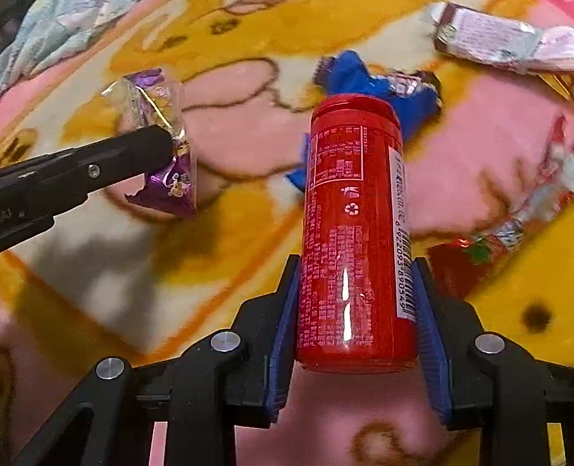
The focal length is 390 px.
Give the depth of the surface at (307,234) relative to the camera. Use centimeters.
11.5

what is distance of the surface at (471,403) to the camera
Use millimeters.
64

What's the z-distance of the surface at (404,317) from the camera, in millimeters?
97

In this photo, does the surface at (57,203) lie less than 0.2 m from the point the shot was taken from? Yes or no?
yes

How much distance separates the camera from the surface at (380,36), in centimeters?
25.1

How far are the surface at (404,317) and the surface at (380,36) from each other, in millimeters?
228

